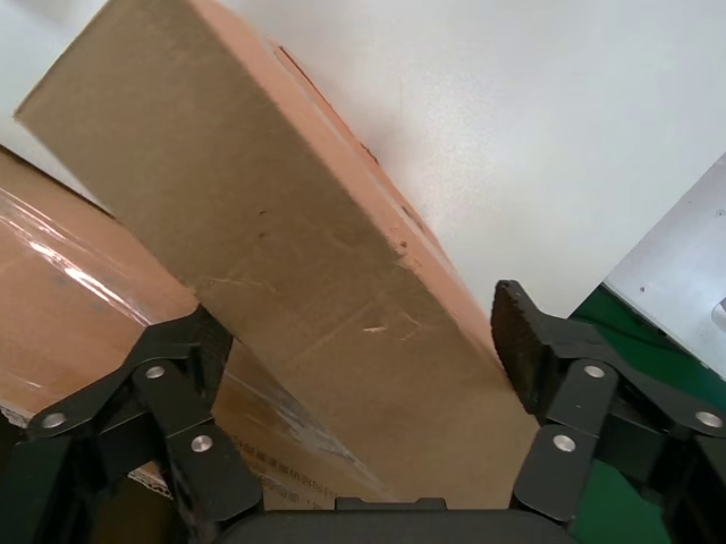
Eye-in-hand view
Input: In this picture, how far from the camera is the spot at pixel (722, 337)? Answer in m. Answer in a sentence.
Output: I'd estimate 0.925 m.
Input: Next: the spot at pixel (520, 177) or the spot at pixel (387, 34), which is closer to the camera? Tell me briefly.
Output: Looks like the spot at pixel (387, 34).
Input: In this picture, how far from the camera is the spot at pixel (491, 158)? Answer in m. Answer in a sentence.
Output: It's 0.322 m away.
